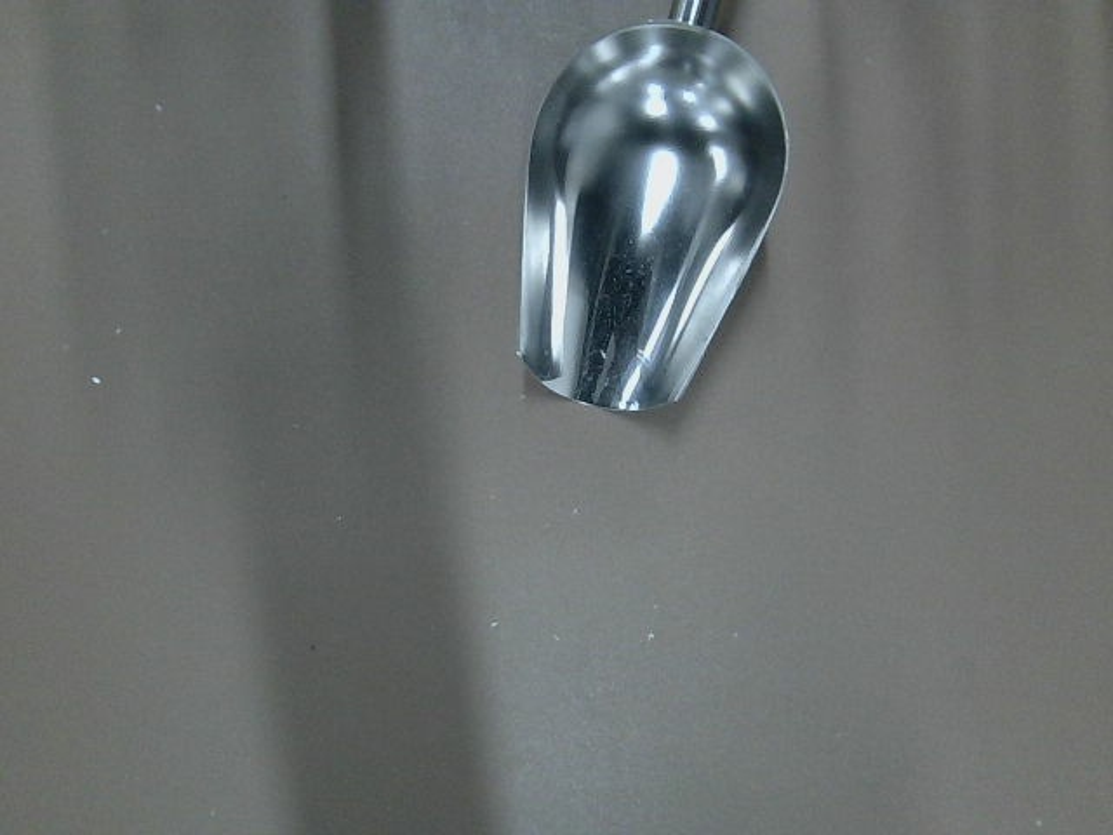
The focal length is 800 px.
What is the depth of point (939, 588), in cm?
34.1
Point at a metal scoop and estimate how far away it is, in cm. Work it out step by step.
Location: (658, 157)
Edge pixels: (528, 193), (771, 214)
Apparent size = √((771 - 528)² + (214 - 193)²) = 244 px
Actual size ≈ 9.2 cm
Distance from the camera = focal length × actual size / apparent size = 800 × 9.2 / 244 = 30.2 cm
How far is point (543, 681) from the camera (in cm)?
34.5
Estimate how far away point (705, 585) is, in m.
0.34
